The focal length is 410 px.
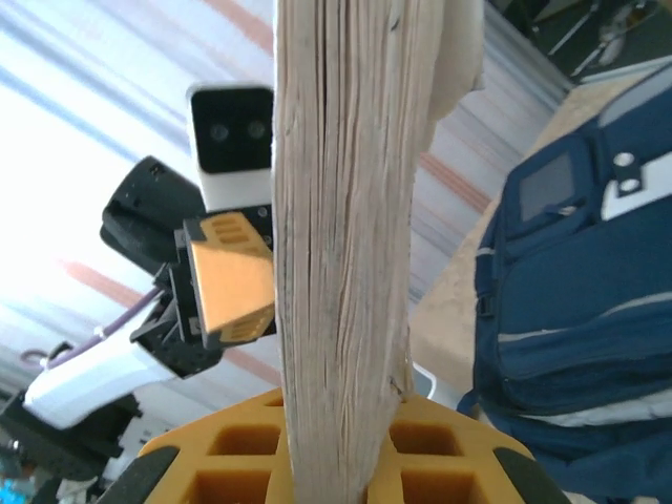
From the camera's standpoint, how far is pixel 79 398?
1.255ft

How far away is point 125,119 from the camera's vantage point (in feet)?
2.195

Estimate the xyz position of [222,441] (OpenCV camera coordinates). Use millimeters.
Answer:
(-18, 31, 66)

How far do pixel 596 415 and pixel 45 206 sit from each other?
802 mm

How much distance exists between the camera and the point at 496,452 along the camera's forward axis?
0.204ft

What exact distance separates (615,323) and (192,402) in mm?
742

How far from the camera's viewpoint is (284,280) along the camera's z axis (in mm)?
55

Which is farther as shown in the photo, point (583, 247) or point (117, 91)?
point (117, 91)

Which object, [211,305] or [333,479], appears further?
[211,305]

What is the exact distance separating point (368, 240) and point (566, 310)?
41.7 centimetres

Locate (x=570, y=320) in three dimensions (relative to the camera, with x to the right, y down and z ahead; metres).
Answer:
(0.225, 0.068, 0.389)

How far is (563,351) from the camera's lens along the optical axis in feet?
1.228

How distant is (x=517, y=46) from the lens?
0.733 m

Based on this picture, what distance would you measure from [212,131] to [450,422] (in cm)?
17.8

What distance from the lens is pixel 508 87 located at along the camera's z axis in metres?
0.755

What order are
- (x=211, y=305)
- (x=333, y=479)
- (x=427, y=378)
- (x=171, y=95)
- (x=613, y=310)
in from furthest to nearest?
1. (x=171, y=95)
2. (x=427, y=378)
3. (x=613, y=310)
4. (x=211, y=305)
5. (x=333, y=479)

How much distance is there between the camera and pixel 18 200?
2.220 feet

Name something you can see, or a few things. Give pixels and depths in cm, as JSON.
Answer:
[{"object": "bag", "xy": [572, 284], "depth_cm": 41.4}]
